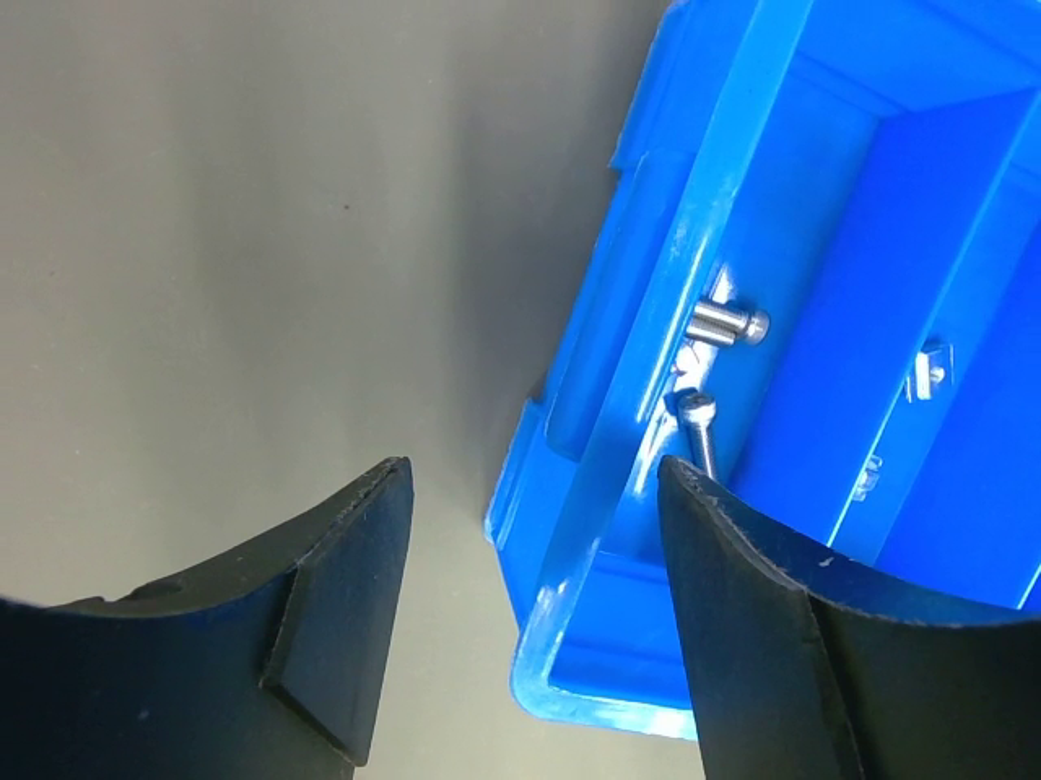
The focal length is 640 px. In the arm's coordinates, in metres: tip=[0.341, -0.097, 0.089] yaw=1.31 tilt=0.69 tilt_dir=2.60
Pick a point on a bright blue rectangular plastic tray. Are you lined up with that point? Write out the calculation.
Bright blue rectangular plastic tray: at (825, 161)
Where the gripper would land, going straight down: (489, 405)
Error right in the picture ≈ 0.115 m
Error up in the picture ≈ 0.081 m
Picture right, in the arm's axes = (cos(yaw), sin(yaw)) = (cos(1.31), sin(1.31)) = (0.258, 0.966)
Picture up, in the arm's axes = (-sin(yaw), cos(yaw)) = (-0.966, 0.258)
Move = error right · picture right + error up · picture up = 0.115 · (0.258, 0.966) + 0.081 · (-0.966, 0.258) = (-0.049, 0.132) m
Goal = tip + move = (0.341, -0.097) + (-0.049, 0.132) = (0.292, 0.035) m
Distance to move = √((-0.049)² + 0.132²) = 0.141 m
Lined up (within 0.02 m)? 0.141 ≥ 0.02, so no
